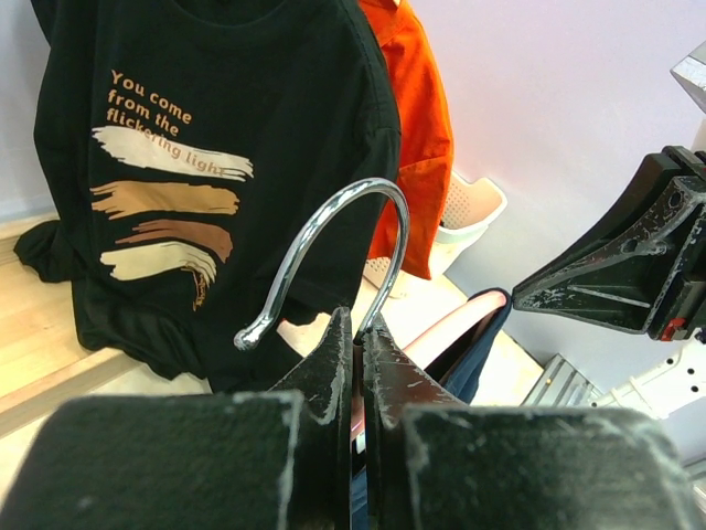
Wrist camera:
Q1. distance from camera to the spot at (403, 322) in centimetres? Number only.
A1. 78.5

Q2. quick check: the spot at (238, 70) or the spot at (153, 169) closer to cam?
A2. spot at (238, 70)

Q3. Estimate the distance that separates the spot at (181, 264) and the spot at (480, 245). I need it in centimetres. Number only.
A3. 59.7

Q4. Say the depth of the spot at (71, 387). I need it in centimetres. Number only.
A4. 47.9

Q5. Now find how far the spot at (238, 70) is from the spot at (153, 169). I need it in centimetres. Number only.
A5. 16.4

